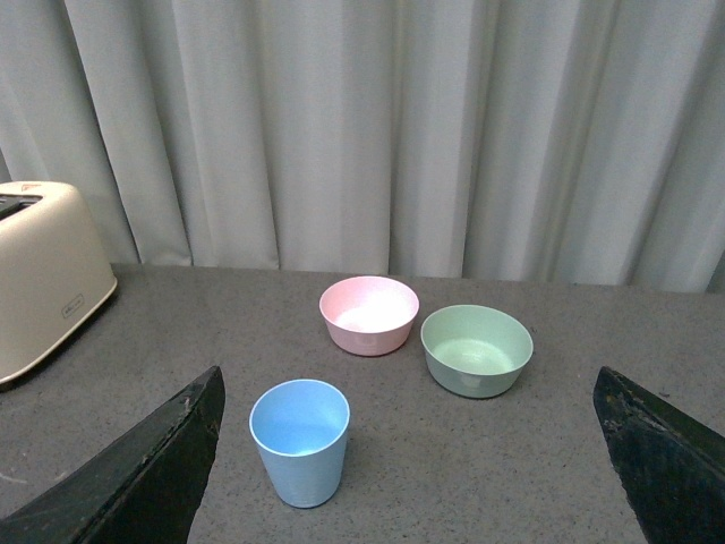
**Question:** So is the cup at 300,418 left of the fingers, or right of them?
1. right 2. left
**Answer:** 2

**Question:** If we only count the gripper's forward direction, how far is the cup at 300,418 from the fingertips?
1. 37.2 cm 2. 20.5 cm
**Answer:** 2

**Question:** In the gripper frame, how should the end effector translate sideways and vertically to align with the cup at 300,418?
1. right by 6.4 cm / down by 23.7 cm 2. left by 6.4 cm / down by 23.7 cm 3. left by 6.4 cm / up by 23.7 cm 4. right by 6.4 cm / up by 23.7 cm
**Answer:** 2

